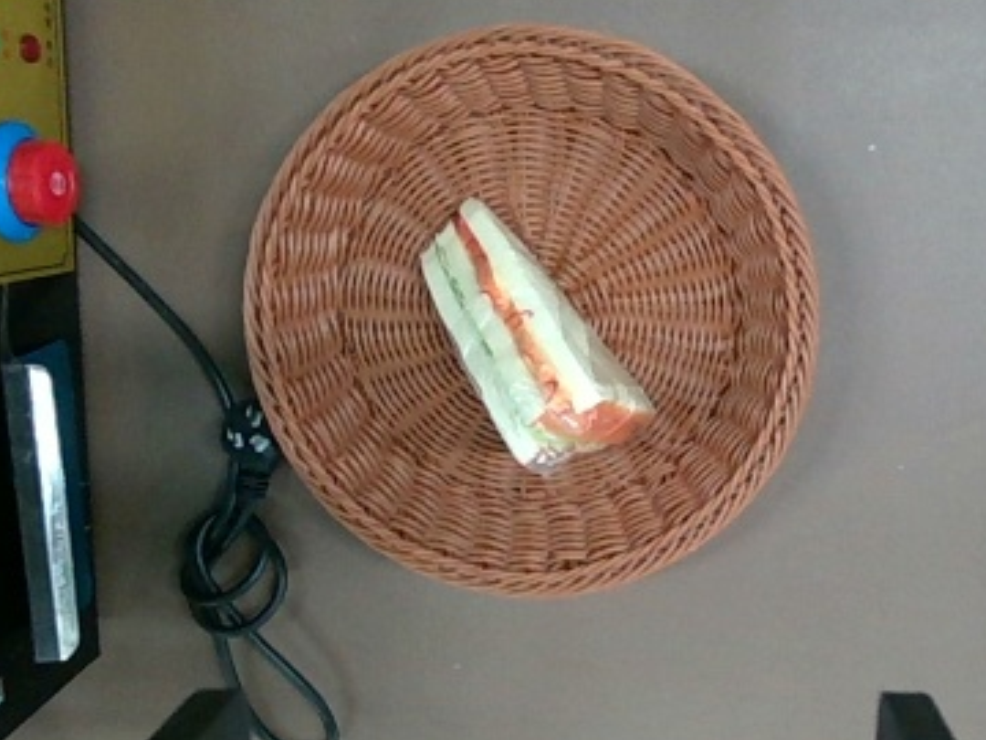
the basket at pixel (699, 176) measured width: 29.2 centimetres
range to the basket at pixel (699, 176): 55.8 centimetres
